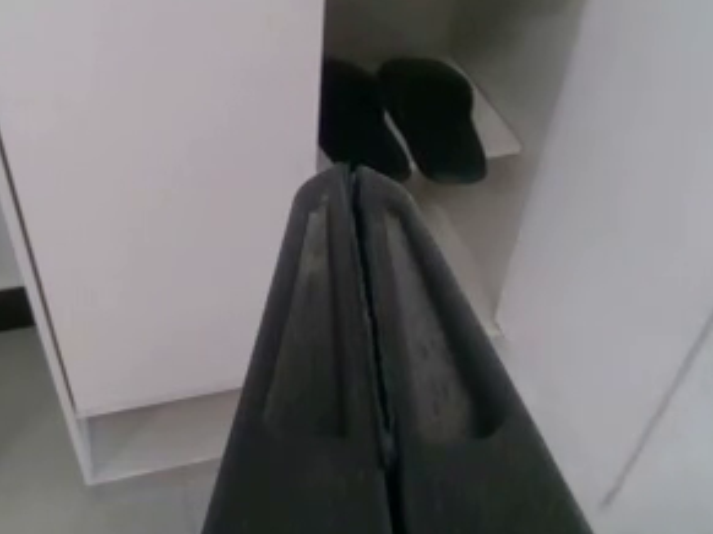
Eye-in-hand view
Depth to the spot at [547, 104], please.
753 mm

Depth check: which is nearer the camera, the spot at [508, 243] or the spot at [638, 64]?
The spot at [638, 64]

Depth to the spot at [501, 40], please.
826 mm

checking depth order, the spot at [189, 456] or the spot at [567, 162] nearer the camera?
The spot at [567, 162]

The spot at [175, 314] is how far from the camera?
740 mm

